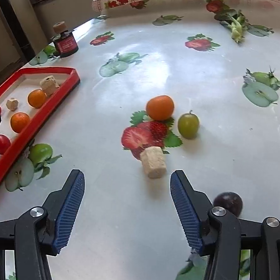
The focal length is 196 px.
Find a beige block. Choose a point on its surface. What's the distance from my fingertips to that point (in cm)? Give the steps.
Where the fingertips would meet: pixel (127, 177), depth ~ 12.9 cm
Beige block: pixel (153, 162), depth ~ 18.3 cm
Forward = object depth - fingertip depth = 18.3 - 12.9 = 5.4 cm
Right of the fingertips ~ 2.5 cm
Down from the fingertips ~ 0.0 cm
Straight-line distance = sqrt(forward**2 + right**2 + down**2) = sqrt(5.4**2 + 2.5**2 + 0.0**2) = 6.0 cm
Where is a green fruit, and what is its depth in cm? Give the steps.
Location: (189, 125)
Opposite edges: (188, 112), (188, 139)
Size in the image = 139 - 112 = 27 px
Physical size ~ 3.1 cm
Distance = focal length * physical size / size in the image = 196 * 3.1 / 27 = 22.5 cm
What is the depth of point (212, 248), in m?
0.061
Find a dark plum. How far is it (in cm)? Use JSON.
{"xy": [229, 203], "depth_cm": 13.8}
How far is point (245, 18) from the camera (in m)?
0.383
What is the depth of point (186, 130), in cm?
21.1
